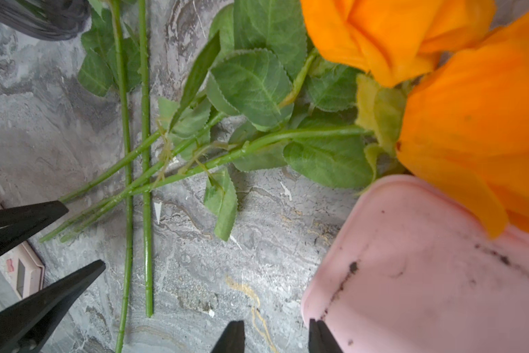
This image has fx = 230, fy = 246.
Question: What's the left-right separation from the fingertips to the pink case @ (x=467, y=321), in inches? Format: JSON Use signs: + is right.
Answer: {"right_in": 2.9}

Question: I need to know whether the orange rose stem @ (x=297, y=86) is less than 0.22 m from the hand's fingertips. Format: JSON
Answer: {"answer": true}

